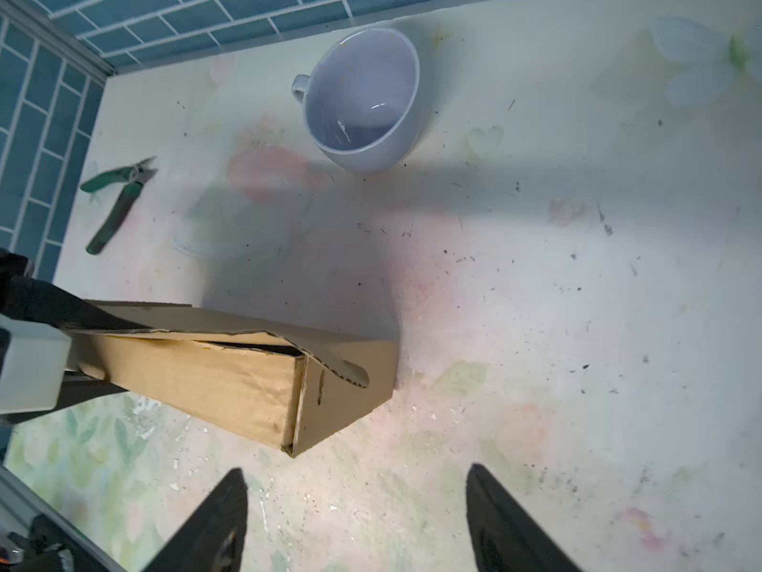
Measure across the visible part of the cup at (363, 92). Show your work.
Actual size ≈ 12.6 cm
Edge pixels: (332, 47), (406, 154)
Apparent size = √((406 - 332)² + (154 - 47)²) = 130 px
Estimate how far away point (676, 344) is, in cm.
24.9
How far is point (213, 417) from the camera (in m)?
0.176
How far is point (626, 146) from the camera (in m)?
0.284
